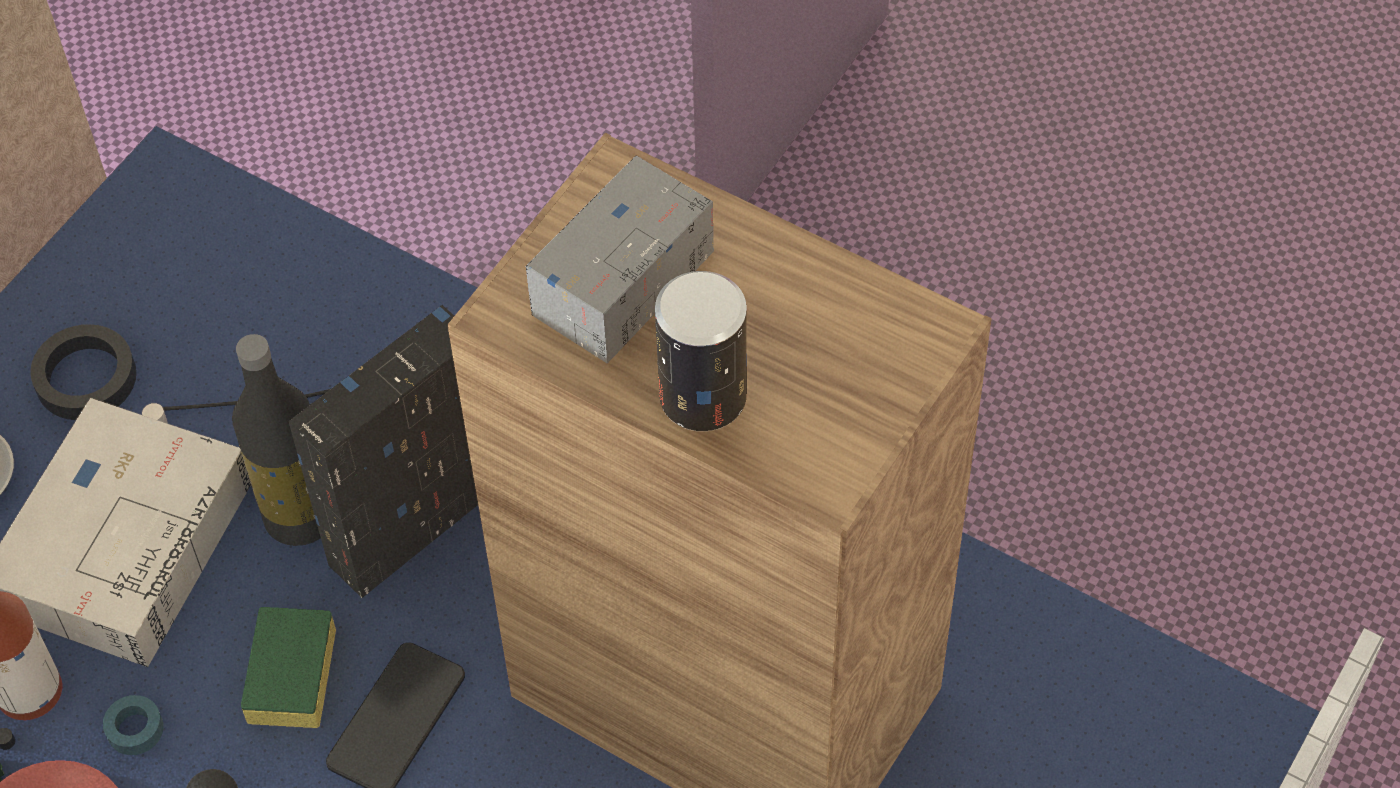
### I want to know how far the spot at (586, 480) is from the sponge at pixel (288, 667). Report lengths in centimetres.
57 cm

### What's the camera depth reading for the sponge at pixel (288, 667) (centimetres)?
248 cm

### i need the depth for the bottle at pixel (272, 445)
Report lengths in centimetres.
244 cm

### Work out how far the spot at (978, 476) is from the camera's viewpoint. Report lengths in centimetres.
363 cm

